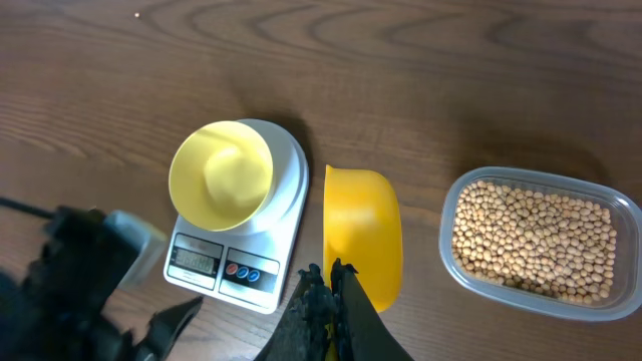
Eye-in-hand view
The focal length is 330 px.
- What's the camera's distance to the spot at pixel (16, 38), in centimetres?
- 57.7 cm
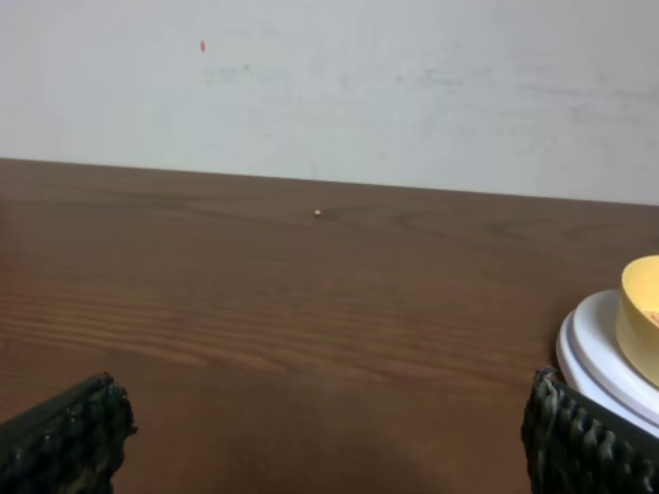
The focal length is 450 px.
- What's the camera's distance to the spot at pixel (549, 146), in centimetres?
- 56.5 cm
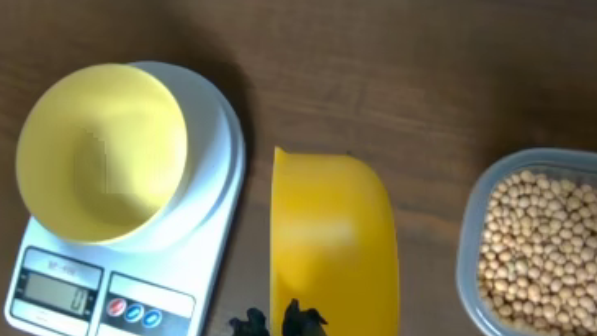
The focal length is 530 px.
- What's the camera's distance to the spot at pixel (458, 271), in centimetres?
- 30.4 cm
